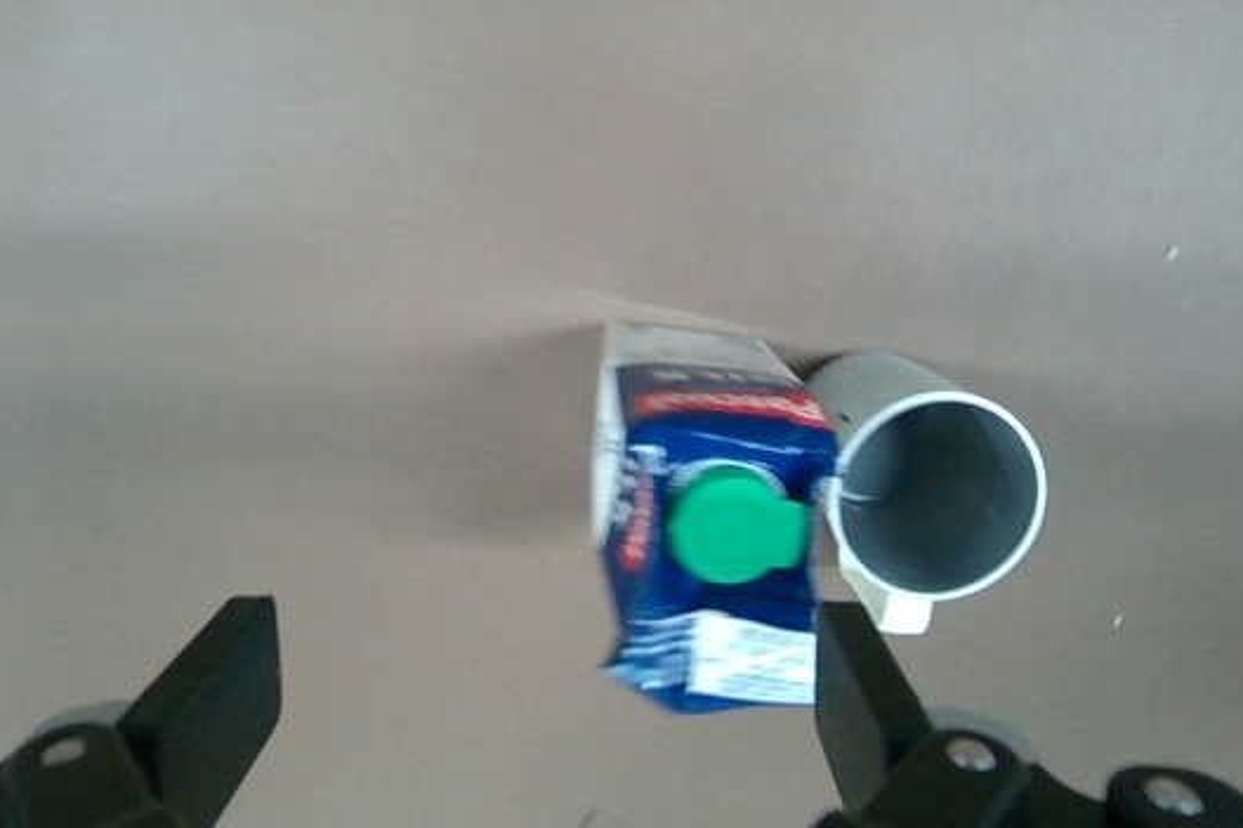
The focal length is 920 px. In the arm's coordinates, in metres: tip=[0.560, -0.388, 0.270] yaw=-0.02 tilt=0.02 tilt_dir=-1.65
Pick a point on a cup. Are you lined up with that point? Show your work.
Cup: at (935, 506)
Where the gripper would land: (584, 377)
Error right in the picture ≈ 0.157 m
Error up in the picture ≈ -0.057 m
Picture right, in the arm's axes = (cos(yaw), sin(yaw)) = (cos(-0.02), sin(-0.02)) = (1.000, -0.020)
Picture up, in the arm's axes = (-sin(yaw), cos(yaw)) = (0.020, 1.000)
Move = error right × picture right + error up × picture up = 0.157 × (1.000, -0.020) + (-0.057) × (0.020, 1.000) = (0.156, -0.060) m
Goal = tip + move = (0.560, -0.388) + (0.156, -0.060) = (0.716, -0.448) m
Distance to move = √(0.156² + (-0.060)²) = 0.167 m
Lined up (within 0.02 m)? 0.167 ≥ 0.02, so no
